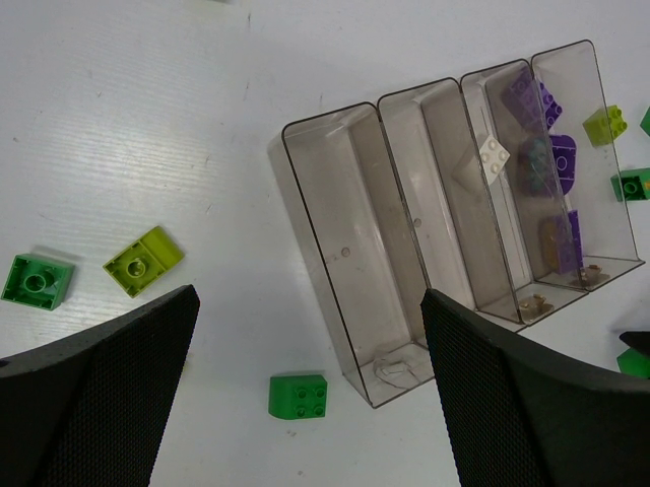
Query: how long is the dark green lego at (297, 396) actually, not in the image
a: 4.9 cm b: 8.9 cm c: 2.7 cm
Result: a
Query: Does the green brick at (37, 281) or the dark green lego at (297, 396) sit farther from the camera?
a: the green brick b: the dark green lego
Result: b
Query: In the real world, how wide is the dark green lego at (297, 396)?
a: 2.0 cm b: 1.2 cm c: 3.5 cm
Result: c
